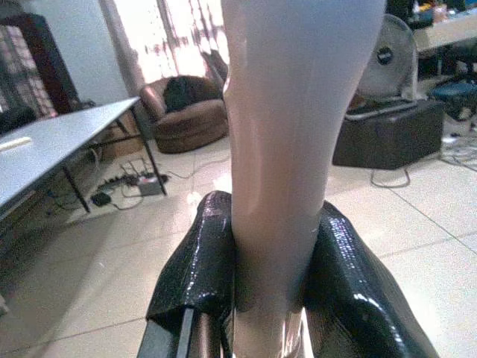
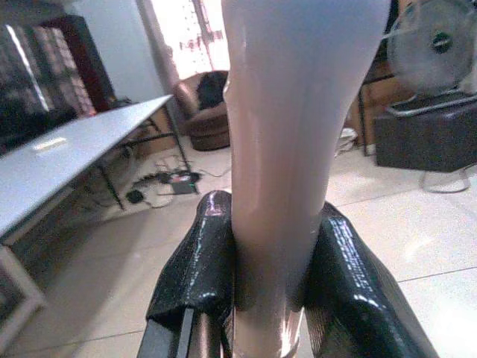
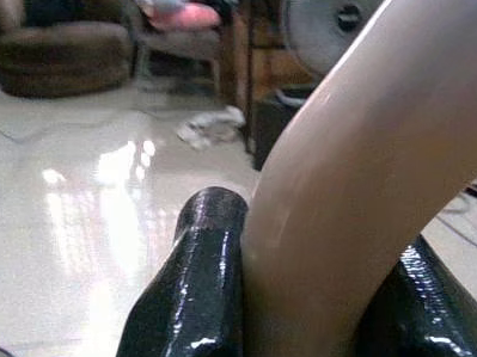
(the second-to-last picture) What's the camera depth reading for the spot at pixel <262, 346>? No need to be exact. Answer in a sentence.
The photo places the spot at pixel <262, 346> at a depth of 84 millimeters.

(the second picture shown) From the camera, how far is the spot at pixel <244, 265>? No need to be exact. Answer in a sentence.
The distance from the camera to the spot at pixel <244, 265> is 70 millimeters.

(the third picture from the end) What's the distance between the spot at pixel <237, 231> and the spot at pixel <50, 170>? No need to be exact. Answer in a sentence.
A straight line from the spot at pixel <237, 231> to the spot at pixel <50, 170> would be 929 millimeters long.

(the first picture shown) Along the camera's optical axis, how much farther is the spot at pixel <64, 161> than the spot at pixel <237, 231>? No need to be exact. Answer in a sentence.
The depth gap between the spot at pixel <237, 231> and the farther spot at pixel <64, 161> is 829 millimeters.

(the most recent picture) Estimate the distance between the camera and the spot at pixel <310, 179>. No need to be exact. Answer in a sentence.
Seen from the camera, the spot at pixel <310, 179> lies at a depth of 61 millimeters.

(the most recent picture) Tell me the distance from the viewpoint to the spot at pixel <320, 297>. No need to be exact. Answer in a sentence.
From the lens, the spot at pixel <320, 297> is about 65 millimeters away.

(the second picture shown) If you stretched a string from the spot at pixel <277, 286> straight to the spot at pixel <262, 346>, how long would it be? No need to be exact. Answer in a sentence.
Measured in 3D, the distance from the spot at pixel <277, 286> to the spot at pixel <262, 346> is 26 millimeters.

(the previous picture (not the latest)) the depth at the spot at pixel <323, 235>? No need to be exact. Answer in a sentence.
The spot at pixel <323, 235> is at a depth of 74 millimeters.

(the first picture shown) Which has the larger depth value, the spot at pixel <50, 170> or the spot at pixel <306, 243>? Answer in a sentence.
Given the spot at pixel <50, 170> and the spot at pixel <306, 243>, the farther one from the lens is the spot at pixel <50, 170>.

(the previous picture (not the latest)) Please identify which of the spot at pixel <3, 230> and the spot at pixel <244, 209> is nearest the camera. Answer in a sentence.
Of the spot at pixel <3, 230> and the spot at pixel <244, 209>, nearest the camera position is the spot at pixel <244, 209>.

